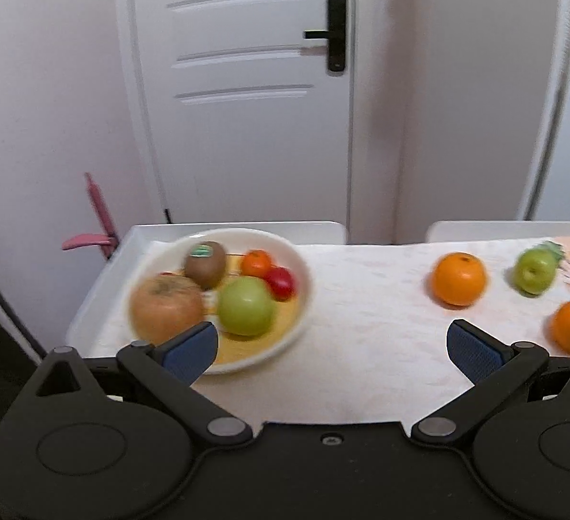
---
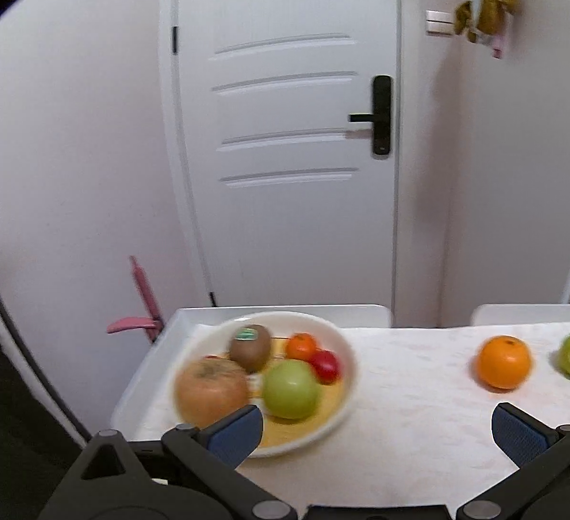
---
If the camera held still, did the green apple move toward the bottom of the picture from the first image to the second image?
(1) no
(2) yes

2

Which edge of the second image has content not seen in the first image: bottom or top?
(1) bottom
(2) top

2

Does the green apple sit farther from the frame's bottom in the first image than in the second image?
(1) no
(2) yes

2

